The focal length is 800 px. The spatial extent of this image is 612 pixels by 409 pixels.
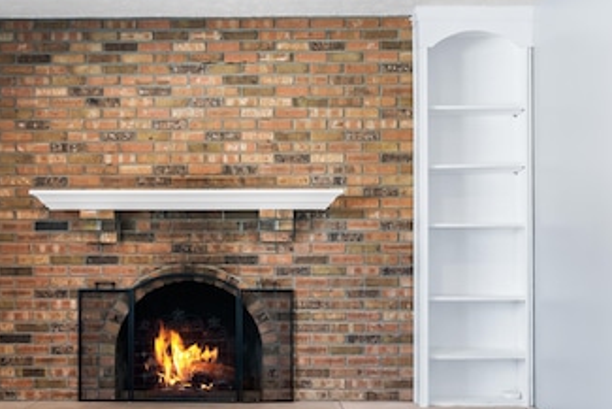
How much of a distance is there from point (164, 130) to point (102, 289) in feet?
3.31

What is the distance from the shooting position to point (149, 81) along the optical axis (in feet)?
15.5

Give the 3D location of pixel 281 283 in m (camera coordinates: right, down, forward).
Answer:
(-0.15, 0.47, 4.69)

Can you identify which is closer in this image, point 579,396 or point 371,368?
point 579,396

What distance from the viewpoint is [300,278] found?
470cm

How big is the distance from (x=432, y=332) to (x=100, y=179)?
217 cm

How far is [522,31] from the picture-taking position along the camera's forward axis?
4.68 metres

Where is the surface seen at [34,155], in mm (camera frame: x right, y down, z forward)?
(-1612, -291, 4660)

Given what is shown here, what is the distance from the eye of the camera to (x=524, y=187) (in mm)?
4649

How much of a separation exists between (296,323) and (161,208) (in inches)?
41.0

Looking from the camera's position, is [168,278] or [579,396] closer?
[579,396]

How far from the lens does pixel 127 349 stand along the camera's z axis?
4.63 m

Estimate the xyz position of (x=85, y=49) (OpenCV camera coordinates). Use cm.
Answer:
(-131, -91, 471)

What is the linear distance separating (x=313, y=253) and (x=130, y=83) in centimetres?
148

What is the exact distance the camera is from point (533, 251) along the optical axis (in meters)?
4.55

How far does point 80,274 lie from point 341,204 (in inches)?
63.2

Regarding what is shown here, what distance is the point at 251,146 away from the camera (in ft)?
15.6

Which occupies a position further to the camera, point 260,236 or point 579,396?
point 260,236

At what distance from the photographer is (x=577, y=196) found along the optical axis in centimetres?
394

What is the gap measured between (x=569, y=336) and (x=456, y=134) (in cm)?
141

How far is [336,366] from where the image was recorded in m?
4.65
